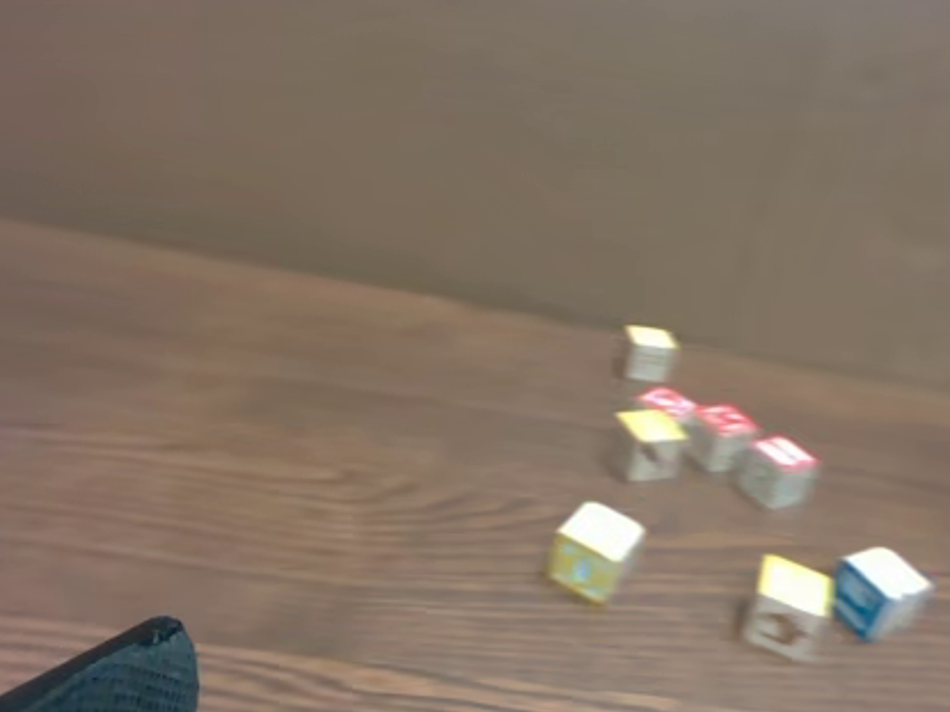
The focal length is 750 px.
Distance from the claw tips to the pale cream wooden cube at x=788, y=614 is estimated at 26 centimetres.
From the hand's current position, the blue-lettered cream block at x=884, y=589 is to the right.
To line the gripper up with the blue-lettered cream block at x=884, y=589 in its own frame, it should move 15 centimetres to the right and 16 centimetres down.
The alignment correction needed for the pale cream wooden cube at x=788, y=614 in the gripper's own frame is 10 centimetres to the right and 16 centimetres down.
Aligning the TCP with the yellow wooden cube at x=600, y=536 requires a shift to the right.
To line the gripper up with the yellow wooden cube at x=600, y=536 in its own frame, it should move 1 centimetre to the right and 14 centimetres down.
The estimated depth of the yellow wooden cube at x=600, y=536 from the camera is 34 centimetres.
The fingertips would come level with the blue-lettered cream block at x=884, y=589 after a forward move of 20 centimetres.
